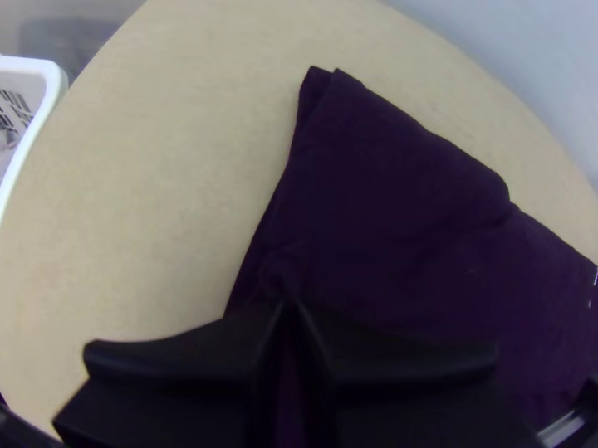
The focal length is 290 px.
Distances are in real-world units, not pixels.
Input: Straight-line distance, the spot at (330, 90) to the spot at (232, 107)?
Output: Roughly 7 centimeters
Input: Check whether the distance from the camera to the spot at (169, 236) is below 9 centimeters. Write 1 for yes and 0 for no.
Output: 0
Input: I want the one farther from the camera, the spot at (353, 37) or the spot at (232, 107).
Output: The spot at (353, 37)
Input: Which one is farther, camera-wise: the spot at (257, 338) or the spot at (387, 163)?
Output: The spot at (387, 163)
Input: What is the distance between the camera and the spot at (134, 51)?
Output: Roughly 16 centimeters
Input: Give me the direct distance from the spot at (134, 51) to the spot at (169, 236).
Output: Roughly 15 centimeters
